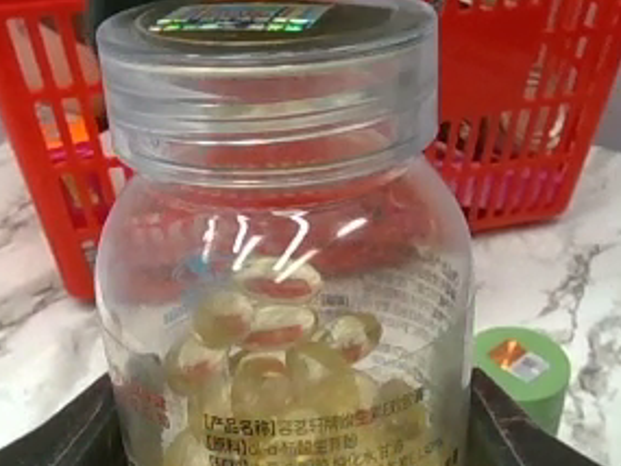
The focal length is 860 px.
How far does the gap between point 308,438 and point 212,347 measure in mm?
16

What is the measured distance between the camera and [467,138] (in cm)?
59.4

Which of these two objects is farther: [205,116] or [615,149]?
[615,149]

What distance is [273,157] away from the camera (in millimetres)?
89

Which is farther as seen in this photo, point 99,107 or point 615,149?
point 615,149

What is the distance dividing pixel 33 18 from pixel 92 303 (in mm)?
213

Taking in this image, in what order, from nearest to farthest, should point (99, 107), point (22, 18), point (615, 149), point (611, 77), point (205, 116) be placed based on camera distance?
point (205, 116)
point (22, 18)
point (99, 107)
point (611, 77)
point (615, 149)

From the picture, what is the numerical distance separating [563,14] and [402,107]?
49.6 cm

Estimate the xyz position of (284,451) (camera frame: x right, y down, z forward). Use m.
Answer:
(-0.003, 0.026, 0.100)

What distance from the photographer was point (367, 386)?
9.9cm

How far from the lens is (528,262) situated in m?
0.622

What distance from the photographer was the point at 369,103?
0.088 m

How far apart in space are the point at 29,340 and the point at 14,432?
0.080 metres

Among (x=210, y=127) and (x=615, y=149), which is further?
(x=615, y=149)

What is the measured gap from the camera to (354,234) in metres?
0.096

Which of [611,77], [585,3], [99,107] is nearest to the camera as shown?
[99,107]

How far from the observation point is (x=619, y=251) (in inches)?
24.98

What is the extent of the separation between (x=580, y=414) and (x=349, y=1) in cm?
44.2

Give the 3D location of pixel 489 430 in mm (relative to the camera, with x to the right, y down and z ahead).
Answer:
(23, 26, 110)

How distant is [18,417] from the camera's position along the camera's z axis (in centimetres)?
50.1

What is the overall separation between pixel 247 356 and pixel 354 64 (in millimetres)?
34

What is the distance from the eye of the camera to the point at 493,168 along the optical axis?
2.000ft

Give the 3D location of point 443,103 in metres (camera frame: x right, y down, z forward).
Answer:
(0.087, -0.084, 0.561)
